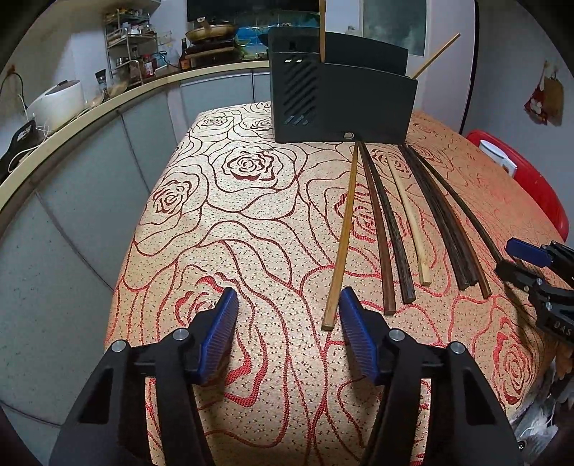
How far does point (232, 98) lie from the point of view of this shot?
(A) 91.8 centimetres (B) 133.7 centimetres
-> A
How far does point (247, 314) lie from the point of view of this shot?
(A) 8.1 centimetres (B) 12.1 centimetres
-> B
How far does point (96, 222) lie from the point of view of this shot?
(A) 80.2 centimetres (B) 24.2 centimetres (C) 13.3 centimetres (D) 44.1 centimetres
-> D
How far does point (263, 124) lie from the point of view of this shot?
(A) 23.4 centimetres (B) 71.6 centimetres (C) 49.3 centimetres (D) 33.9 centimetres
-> D
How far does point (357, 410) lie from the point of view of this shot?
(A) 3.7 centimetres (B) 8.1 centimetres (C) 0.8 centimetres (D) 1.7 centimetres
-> B
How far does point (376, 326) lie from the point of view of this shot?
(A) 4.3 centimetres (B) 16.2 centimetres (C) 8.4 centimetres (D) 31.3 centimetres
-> C
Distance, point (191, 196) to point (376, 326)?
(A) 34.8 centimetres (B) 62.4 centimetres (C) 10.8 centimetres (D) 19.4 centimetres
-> D
